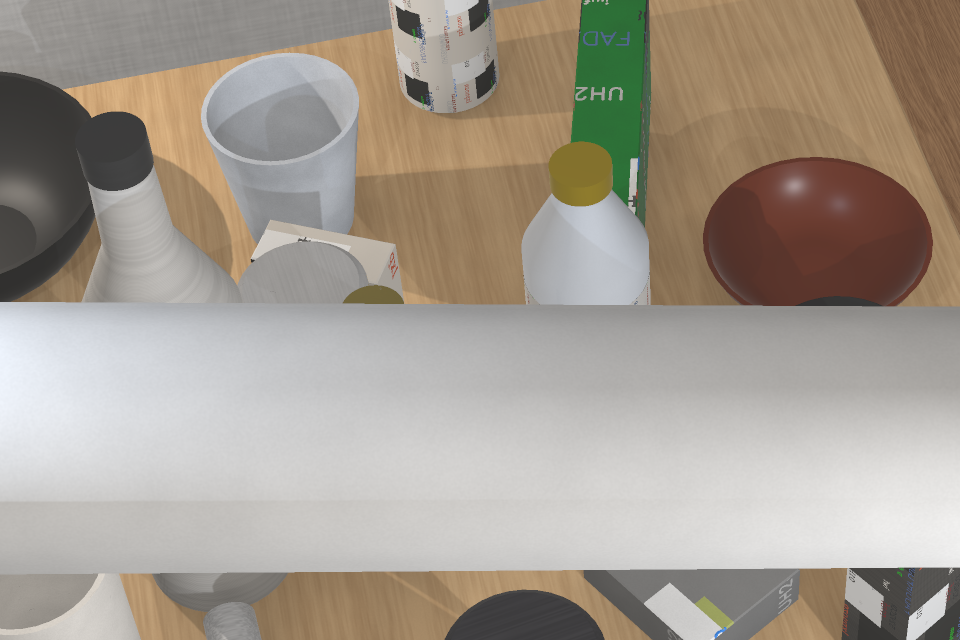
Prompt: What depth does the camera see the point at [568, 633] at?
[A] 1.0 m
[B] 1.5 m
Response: A

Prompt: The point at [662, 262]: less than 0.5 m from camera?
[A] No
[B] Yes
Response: A

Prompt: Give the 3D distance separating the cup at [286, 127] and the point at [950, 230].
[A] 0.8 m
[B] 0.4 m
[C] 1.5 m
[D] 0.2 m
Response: B

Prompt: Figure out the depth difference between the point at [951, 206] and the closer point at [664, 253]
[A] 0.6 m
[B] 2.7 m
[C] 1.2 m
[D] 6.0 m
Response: C

